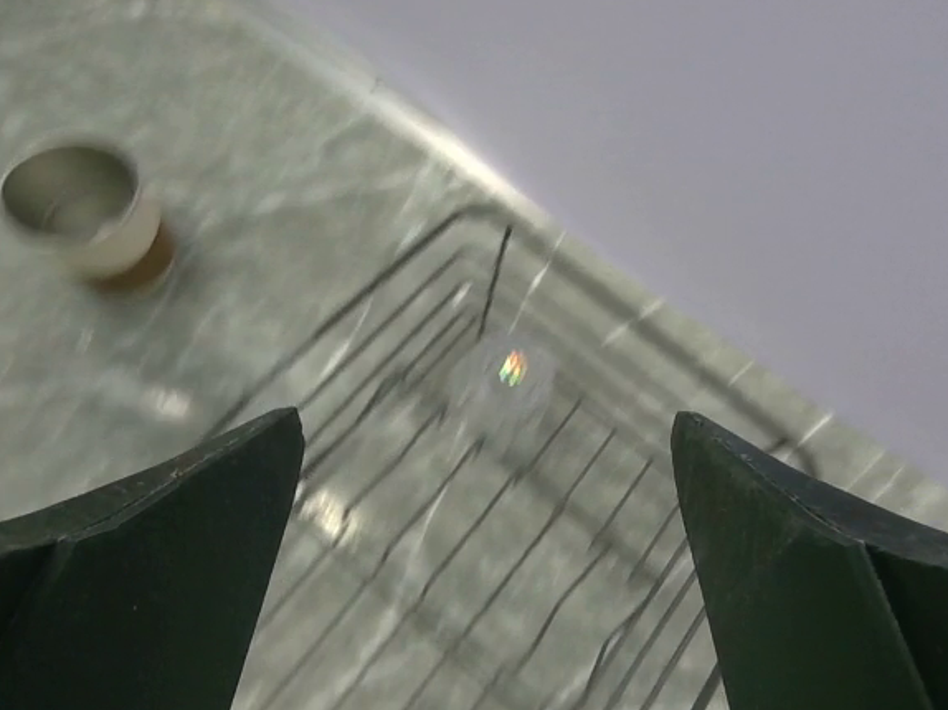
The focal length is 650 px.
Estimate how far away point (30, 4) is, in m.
0.53
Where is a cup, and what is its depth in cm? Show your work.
Position in the image: (73, 200)
Opposite edges: (59, 260), (132, 164)
Size in pixels = sqrt((132 - 59)^2 + (260 - 164)^2) = 121 px
Actual size ≈ 7.2 cm
Depth = focal length * actual size / size in pixels = 650 * 7.2 / 121 = 38.7 cm
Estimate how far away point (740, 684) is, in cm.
10.5
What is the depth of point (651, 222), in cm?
46.0
